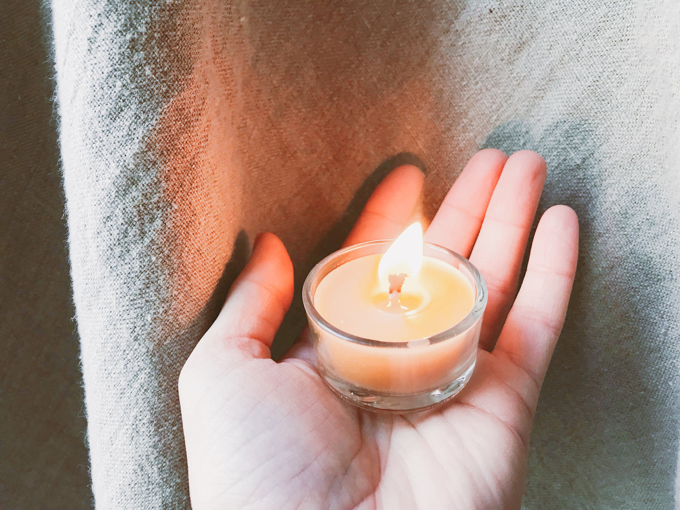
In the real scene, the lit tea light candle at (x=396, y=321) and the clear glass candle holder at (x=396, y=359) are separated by 15 mm, point to point.
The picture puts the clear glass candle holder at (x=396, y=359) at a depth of 191 mm.
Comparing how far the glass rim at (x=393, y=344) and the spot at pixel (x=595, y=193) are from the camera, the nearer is the glass rim at (x=393, y=344).
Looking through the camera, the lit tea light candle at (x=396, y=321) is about 204 mm away.
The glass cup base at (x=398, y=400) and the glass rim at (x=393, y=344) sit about 23 mm from each other.
